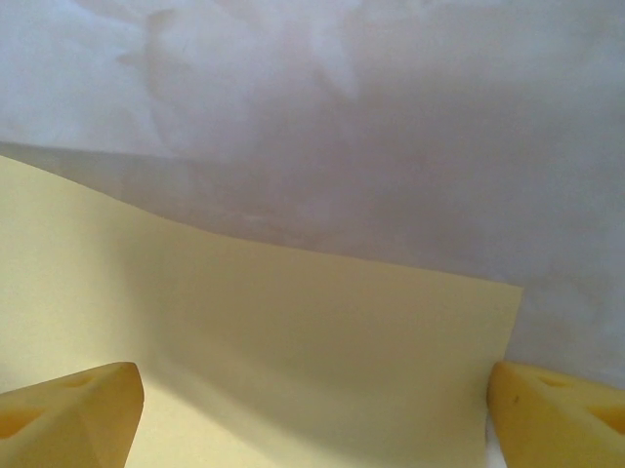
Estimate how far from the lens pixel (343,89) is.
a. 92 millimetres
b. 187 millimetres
a
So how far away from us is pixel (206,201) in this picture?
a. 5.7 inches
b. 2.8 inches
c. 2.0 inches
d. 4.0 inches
d
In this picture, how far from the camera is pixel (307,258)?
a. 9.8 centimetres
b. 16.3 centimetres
a
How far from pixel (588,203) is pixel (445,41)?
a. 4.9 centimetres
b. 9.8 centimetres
a
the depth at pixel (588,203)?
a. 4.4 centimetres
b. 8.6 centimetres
b
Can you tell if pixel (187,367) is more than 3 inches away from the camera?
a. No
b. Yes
b
